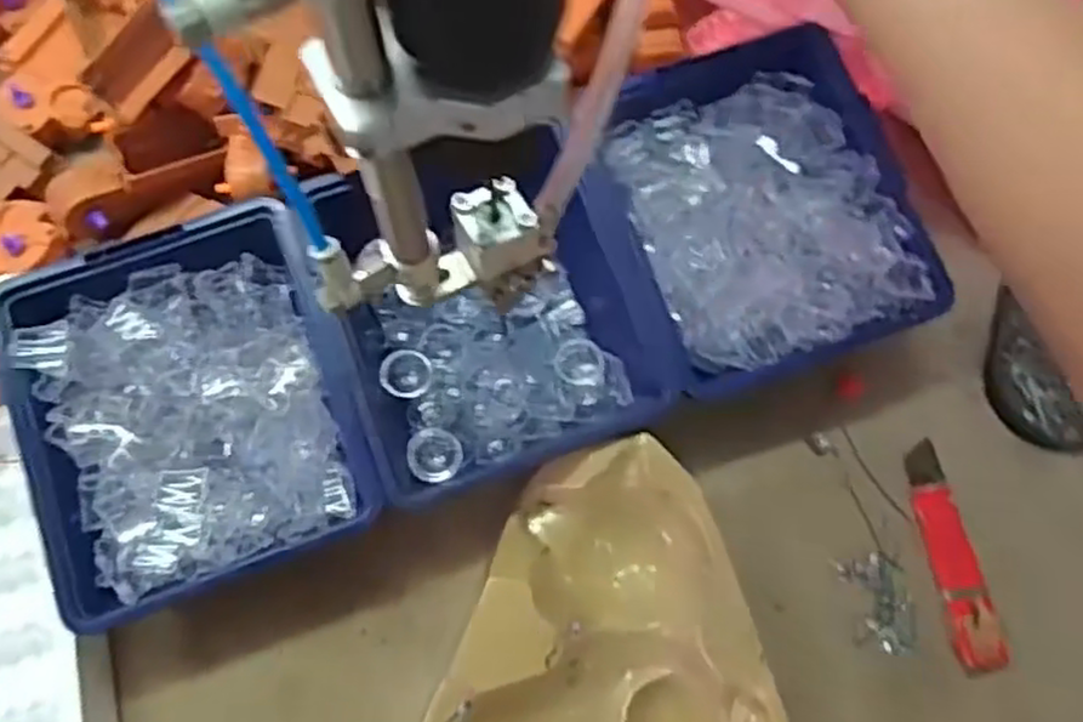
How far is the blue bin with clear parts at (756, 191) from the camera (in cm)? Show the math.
Opposite edges: (707, 55), (819, 362)
Physical size across the line of sight: about 17.2 cm
Apparent size = sqrt((819 - 707)^2 + (362 - 55)^2) = 327 px
Focal length: about 840 px
Depth = focal length * physical size / apparent size = 840 * 17.2 / 327 = 44.2 cm
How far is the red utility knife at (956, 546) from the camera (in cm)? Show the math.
Opposite edges: (917, 443), (988, 674)
Physical size across the line of sight: about 11.8 cm
Apparent size = sqrt((988 - 917)^2 + (674 - 443)^2) = 242 px
Depth = focal length * physical size / apparent size = 840 * 11.8 / 242 = 41.0 cm
